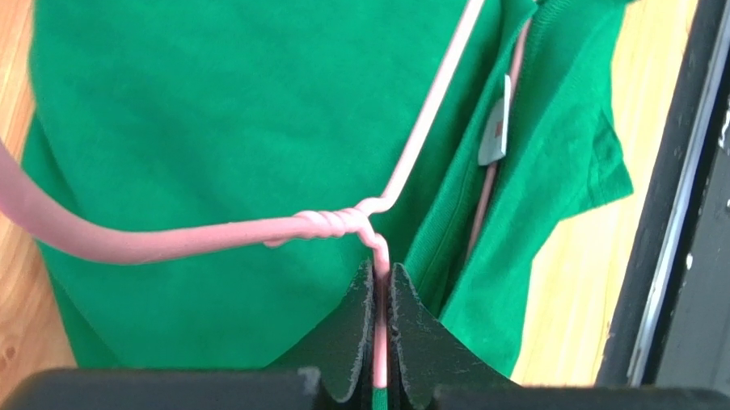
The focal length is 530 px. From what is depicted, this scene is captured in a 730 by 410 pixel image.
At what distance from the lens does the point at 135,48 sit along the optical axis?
0.196m

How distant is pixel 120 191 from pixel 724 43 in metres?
0.331

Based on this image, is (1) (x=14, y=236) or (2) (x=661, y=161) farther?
(2) (x=661, y=161)

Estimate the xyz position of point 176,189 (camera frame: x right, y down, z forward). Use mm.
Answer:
(-72, -6, 203)

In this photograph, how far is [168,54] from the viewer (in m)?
0.199

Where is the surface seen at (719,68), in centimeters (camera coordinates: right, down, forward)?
(20.7, -8.0, 29.6)

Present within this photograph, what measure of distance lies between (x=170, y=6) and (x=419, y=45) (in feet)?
0.327

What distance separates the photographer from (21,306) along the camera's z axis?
20.1cm

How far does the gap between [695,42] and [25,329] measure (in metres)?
0.356

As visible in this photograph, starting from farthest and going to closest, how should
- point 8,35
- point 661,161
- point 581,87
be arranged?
point 661,161, point 581,87, point 8,35

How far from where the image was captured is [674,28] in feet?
0.922

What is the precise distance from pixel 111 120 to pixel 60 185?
0.030 meters

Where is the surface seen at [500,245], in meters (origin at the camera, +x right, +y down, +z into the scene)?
(0.059, 0.018, 0.227)

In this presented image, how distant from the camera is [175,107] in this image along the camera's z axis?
0.200m

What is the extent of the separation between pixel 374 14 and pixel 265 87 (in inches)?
2.18

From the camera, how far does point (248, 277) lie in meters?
0.206

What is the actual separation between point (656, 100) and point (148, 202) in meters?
0.259

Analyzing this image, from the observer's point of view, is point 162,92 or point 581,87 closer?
point 162,92

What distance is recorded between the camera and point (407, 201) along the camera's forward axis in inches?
9.07

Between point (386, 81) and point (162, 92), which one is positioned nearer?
point (162, 92)

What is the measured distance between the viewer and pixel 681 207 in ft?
0.958

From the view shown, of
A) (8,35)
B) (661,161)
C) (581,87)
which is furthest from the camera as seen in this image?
(661,161)

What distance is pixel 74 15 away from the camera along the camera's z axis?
0.629ft
